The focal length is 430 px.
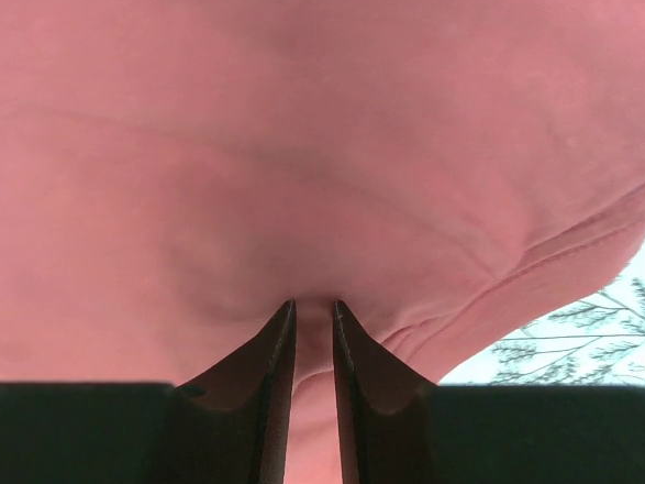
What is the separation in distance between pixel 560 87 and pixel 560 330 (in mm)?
96

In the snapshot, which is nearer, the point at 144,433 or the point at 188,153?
the point at 144,433

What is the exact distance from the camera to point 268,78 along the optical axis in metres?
0.112

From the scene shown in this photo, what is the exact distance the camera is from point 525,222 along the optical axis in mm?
133

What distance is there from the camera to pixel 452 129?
0.394 ft

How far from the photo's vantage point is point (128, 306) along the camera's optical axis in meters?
0.150

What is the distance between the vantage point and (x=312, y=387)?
0.169m

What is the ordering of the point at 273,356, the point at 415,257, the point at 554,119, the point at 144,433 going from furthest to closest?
the point at 415,257, the point at 554,119, the point at 273,356, the point at 144,433

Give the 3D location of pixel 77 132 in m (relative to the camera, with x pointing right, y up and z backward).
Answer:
(-0.068, 0.030, -0.119)

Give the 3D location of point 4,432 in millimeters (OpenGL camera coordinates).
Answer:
(-24, -14, -31)

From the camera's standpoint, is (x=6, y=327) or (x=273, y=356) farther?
(x=6, y=327)

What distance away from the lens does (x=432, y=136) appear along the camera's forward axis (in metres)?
0.121

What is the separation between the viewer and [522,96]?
0.116 metres

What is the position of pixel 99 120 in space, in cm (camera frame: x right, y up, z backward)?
(-6.1, 3.3, -11.7)

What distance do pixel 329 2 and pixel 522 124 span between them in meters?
0.061

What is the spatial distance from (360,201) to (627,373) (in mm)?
143

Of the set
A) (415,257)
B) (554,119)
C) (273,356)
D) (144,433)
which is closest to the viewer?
(144,433)

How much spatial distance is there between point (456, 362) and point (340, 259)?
6.7 centimetres

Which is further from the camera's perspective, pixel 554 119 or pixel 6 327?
pixel 6 327

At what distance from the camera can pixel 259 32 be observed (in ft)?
0.350

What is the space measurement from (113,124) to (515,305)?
140mm

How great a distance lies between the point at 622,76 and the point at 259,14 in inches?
3.69

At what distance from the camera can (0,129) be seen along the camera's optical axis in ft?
0.389
